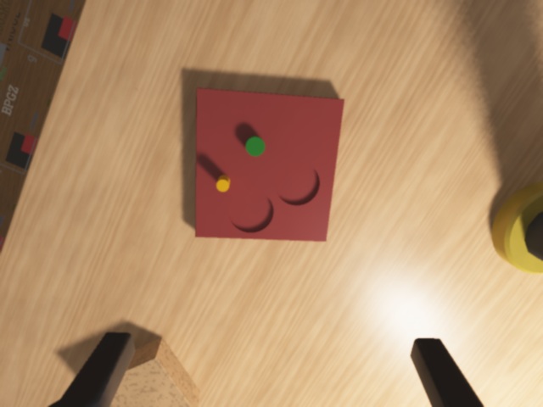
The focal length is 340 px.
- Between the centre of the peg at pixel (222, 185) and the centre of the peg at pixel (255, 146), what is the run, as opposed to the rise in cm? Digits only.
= 4.0
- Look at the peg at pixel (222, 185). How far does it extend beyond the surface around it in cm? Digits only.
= 1.6
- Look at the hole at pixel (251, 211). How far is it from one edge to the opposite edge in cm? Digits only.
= 3.9
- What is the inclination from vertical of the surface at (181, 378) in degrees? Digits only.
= 0
